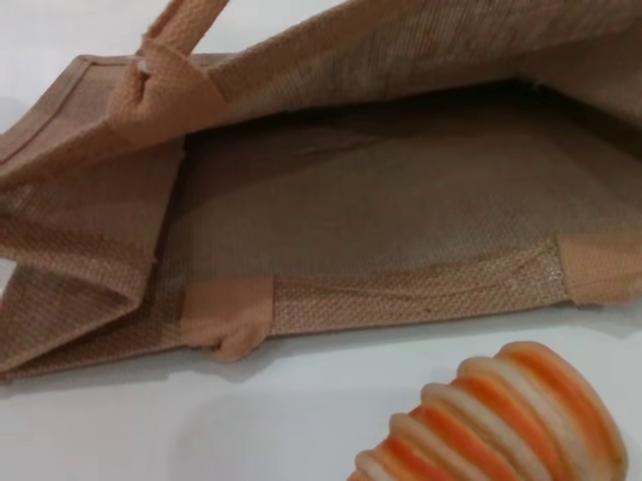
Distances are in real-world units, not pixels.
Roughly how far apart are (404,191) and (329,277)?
5.7 centimetres

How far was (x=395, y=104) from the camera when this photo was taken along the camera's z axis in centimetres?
30.1

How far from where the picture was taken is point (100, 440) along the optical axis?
188 mm

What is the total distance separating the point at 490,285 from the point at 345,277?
5.1 cm

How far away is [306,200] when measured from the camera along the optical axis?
10.04 inches

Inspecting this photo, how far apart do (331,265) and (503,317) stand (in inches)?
2.53

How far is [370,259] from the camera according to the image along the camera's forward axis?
22.9cm

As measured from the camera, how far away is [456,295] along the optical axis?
21.3cm

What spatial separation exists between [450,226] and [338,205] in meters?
0.047

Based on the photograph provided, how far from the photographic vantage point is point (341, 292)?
0.217m

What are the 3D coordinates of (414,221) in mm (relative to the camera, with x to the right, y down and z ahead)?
(35, -8, 242)

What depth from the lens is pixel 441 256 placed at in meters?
0.226

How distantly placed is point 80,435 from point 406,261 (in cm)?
12.4

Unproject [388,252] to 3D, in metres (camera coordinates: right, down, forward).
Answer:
(0.023, 0.004, 0.231)

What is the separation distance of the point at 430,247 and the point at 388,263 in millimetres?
18

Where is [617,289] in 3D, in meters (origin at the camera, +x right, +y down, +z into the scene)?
(0.101, 0.016, 0.213)

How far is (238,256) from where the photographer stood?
23.2 centimetres

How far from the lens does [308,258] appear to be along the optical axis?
0.231m
